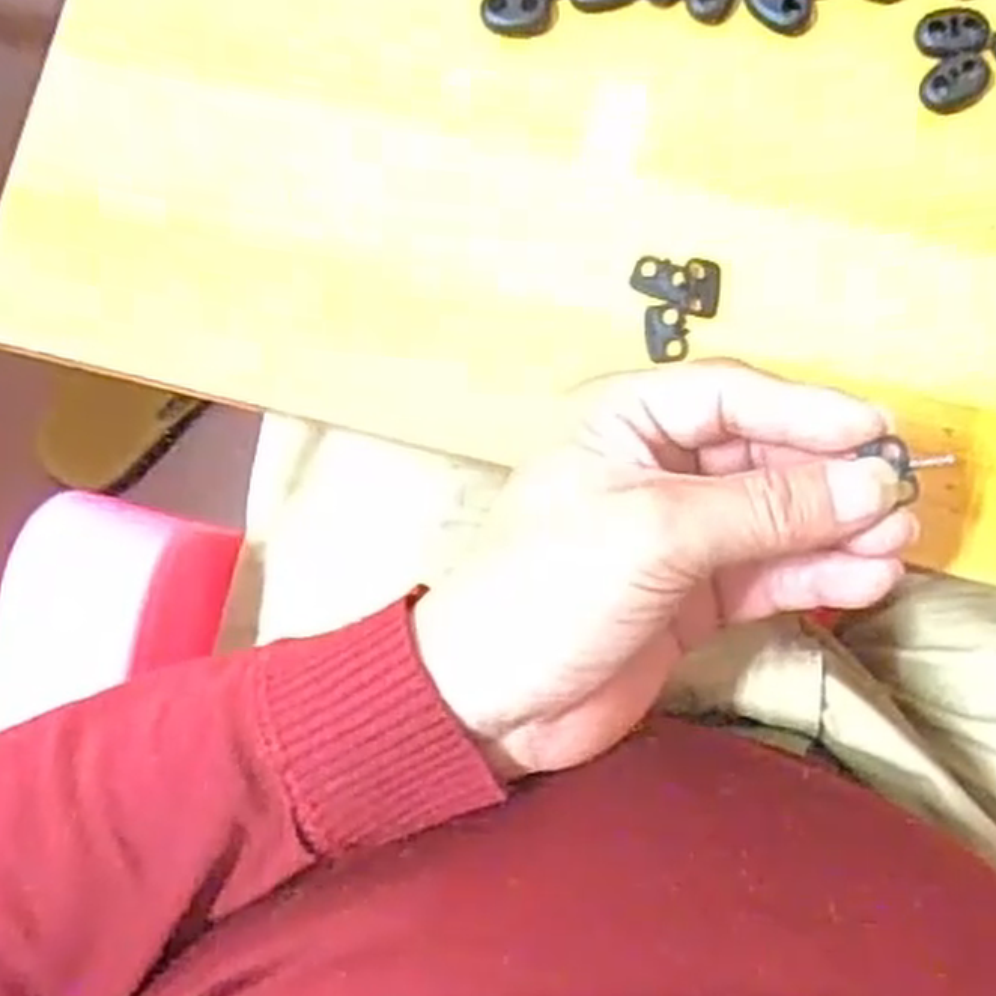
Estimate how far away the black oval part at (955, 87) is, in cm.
34.4
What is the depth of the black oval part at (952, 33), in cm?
34.3
